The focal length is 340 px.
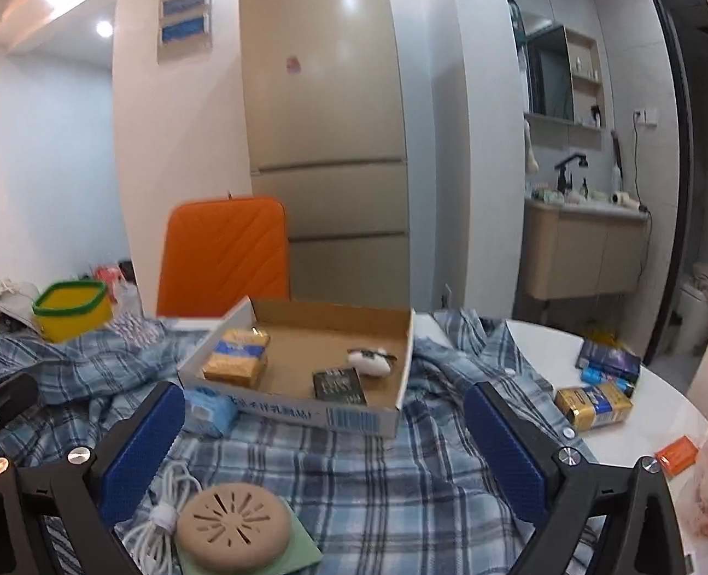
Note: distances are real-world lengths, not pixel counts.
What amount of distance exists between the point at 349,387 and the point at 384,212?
841 millimetres

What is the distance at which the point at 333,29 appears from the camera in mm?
851

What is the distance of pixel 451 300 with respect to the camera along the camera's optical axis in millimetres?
1436

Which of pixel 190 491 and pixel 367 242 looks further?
pixel 367 242

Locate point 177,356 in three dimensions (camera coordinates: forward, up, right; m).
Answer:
(0.407, -0.095, -0.239)

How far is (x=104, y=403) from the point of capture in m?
0.28

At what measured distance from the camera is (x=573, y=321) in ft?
5.99

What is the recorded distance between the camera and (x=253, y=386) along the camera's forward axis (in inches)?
12.89

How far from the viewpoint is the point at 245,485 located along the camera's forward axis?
213 millimetres

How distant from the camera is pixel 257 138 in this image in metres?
0.97

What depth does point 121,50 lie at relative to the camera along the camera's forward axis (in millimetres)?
1158

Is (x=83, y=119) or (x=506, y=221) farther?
(x=83, y=119)

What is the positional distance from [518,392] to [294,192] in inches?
36.45

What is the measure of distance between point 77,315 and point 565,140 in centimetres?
208.5

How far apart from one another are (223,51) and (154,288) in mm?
1359

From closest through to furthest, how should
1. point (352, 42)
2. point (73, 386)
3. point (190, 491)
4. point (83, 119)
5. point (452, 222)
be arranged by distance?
point (190, 491) < point (73, 386) < point (352, 42) < point (452, 222) < point (83, 119)

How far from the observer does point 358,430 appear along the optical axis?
0.29 m

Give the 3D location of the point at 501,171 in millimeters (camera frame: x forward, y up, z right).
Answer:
(1110, 423, 552)

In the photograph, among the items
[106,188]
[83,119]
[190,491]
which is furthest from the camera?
[106,188]

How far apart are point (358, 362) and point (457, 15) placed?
1269mm

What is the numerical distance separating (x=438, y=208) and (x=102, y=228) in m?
3.06

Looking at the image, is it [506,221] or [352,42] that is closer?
[352,42]

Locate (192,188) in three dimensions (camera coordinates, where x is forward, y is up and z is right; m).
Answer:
(1.496, 0.500, -0.805)
